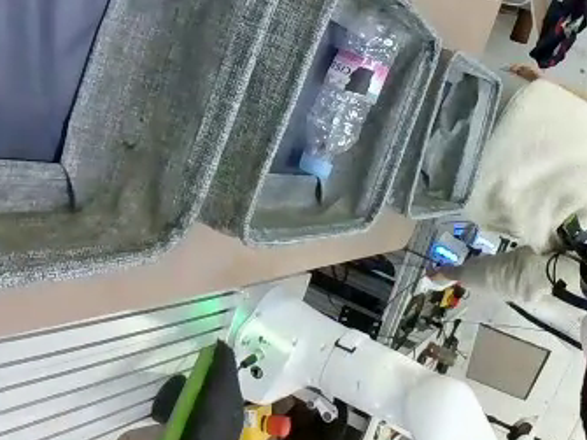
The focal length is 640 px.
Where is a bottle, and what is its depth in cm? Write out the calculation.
Location: (367, 49)
Edges: (324, 85), (373, 104)
Apparent span = √((373 - 324)² + (104 - 85)²) = 53 px
Physical span ≈ 5.2 cm
Distance from the camera = focal length × physical span / apparent span = 640 × 5.2 / 53 = 62.8 cm
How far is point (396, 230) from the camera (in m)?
1.064
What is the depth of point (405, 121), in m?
0.679
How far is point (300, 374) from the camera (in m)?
0.975
